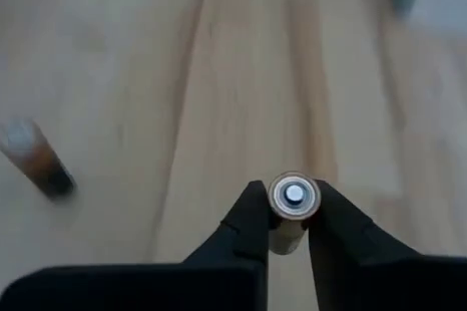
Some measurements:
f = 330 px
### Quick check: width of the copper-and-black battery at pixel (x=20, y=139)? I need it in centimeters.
approximately 1.5 centimeters

